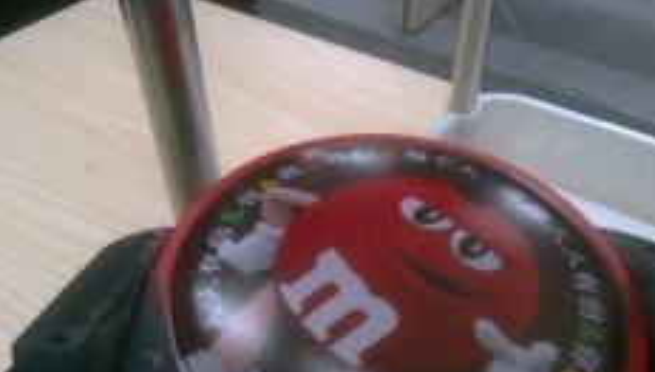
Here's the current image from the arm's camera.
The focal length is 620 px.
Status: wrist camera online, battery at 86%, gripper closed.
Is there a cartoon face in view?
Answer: Yes, there is a cartoon face with eyes and a mouth.
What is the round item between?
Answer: It is between the dark gripper jaws.
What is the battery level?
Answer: 86%
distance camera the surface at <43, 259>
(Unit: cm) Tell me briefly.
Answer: In this image, the depth of the surface at <43, 259> is roughly 31.4 cm.
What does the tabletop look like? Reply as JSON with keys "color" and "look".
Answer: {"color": "light tan", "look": "wood grain"}
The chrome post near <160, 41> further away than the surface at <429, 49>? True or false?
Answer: false
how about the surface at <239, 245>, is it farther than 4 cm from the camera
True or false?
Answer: true
